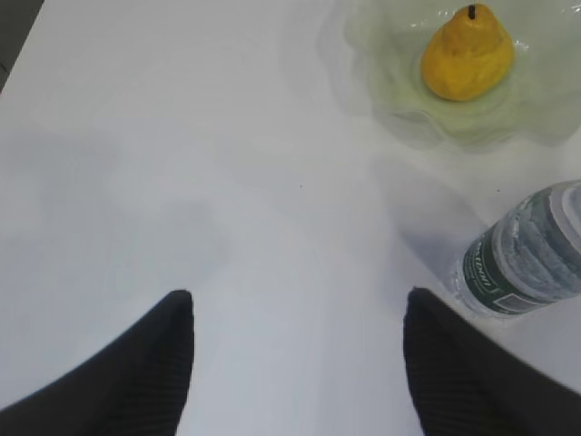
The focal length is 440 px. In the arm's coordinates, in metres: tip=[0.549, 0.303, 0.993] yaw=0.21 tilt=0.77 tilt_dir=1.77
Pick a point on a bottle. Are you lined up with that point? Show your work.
Bottle: at (521, 267)
Where the gripper would land if lowered vertically: (292, 368)
Gap right in the image ≈ 0.126 m
Gap up in the image ≈ 0.049 m
Image right, in the arm's axes = (cos(yaw), sin(yaw)) = (cos(0.21), sin(0.21)) = (0.978, 0.208)
Image up, in the arm's axes = (-sin(yaw), cos(yaw)) = (-0.208, 0.978)
Move = gap right · image right + gap up · image up = 0.126 · (0.978, 0.208) + 0.049 · (-0.208, 0.978) = (0.113, 0.074) m
New position = tip + move = (0.549, 0.303) + (0.113, 0.074) = (0.662, 0.377) m
Length of the move = √(0.113² + 0.074²) = 0.135 m
Lined up (within 0.02 m)? 0.135 ≥ 0.02, so no
